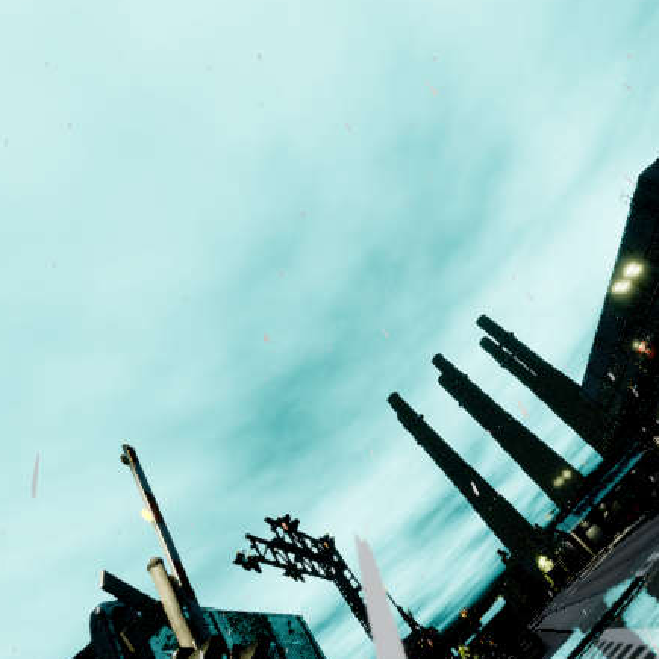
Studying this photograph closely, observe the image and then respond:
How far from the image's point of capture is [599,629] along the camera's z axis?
1719cm

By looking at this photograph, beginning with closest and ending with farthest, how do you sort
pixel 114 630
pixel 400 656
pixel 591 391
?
pixel 400 656 → pixel 114 630 → pixel 591 391

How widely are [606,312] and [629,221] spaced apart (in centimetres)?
1372

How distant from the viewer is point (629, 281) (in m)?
27.9

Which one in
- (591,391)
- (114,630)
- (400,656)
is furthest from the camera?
(591,391)

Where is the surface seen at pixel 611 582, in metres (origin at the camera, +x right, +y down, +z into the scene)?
(17.16, 15.18, 28.26)

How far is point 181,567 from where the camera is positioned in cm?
734

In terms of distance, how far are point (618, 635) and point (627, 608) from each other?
2.91m

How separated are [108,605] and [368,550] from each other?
33106 mm

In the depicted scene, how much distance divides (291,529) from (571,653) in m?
11.1

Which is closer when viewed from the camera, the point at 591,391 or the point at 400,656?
the point at 400,656

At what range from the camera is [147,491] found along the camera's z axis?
8.17 metres

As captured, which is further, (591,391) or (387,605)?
(591,391)

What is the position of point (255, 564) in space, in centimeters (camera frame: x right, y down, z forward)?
(-227, 764, 1679)

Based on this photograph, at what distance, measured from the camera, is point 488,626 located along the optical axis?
44080mm

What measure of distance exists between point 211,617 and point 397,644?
39397 millimetres

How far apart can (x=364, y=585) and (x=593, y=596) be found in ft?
113

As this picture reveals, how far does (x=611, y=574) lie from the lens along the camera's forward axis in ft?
106

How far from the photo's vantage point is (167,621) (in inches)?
255

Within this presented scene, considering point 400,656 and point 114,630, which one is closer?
point 400,656

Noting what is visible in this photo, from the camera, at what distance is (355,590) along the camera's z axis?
2155 centimetres

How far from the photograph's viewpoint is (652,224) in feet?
114

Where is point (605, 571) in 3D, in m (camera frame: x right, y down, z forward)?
(23.58, 20.41, 39.69)
